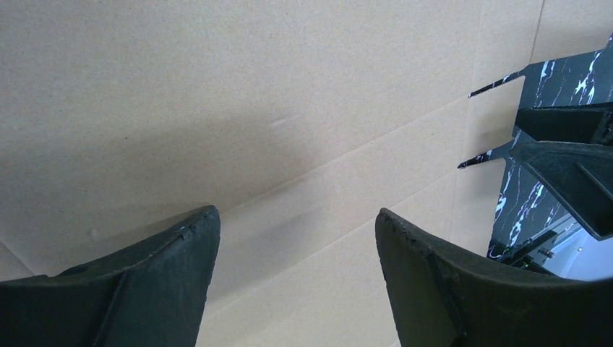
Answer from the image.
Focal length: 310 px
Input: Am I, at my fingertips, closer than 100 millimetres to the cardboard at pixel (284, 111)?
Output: Yes
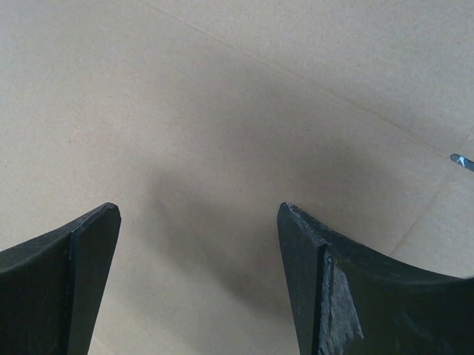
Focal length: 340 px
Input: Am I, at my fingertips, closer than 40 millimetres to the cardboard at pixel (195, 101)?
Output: No
